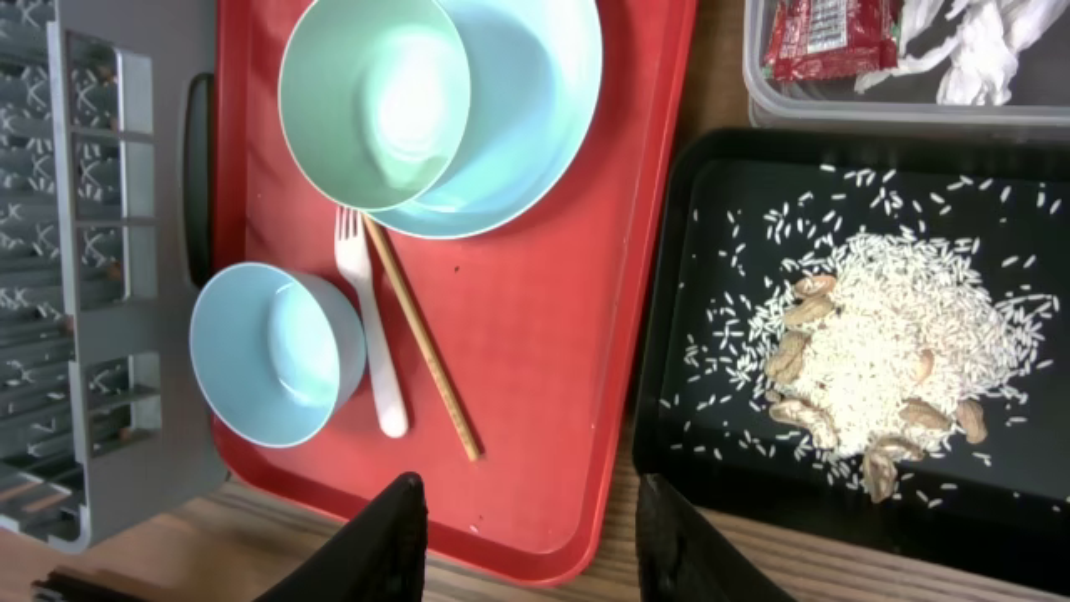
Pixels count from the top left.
Q1. If arms enter from the left and right edges of the photo and the nearer arm always does the grasp, should the left arm take the black tray near x=993, y=534?
A1. No.

Q2. Which border of the frame, right or left, lies furthest from the bowl near x=276, y=333?
A2. Right.

Q3. Mirror this picture across its vertical midline: is the bowl near x=276, y=333 now right or left of centre?
A3. Right.

Q4. If the robot shifts sideways to the camera's right, does it go away from or toward the black tray near x=993, y=534?
A4. Toward.

